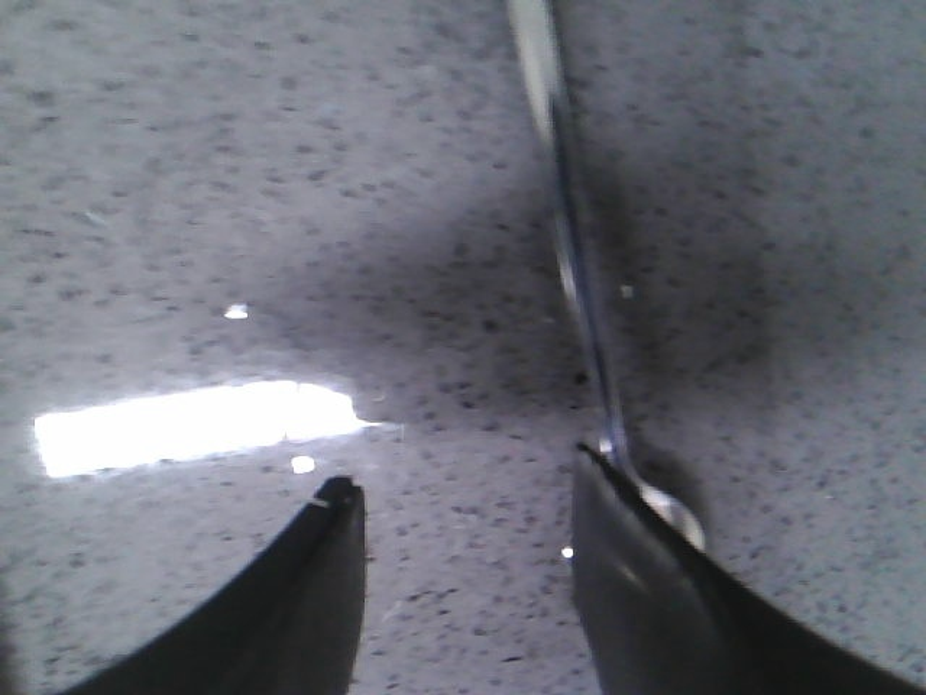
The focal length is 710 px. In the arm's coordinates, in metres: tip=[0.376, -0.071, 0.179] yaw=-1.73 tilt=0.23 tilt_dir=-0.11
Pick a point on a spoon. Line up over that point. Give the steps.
Spoon: at (557, 136)
Where the gripper would land: (476, 421)
Offset right in the image ≈ 0.021 m
Offset up in the image ≈ 0.070 m
Image right, in the arm's axes = (cos(yaw), sin(yaw)) = (cos(-1.73), sin(-1.73)) = (-0.159, -0.987)
Image up, in the arm's axes = (-sin(yaw), cos(yaw)) = (0.987, -0.159)
Move = offset right × image right + offset up × image up = 0.021 × (-0.159, -0.987) + 0.070 × (0.987, -0.159) = (0.066, -0.032) m
Goal = tip + move = (0.376, -0.071) + (0.066, -0.032) = (0.442, -0.103) m
Length of the move = √(0.066² + (-0.032)²) = 0.073 m
Lined up to begin with (within 0.02 m)? 0.073 ≥ 0.02, so no
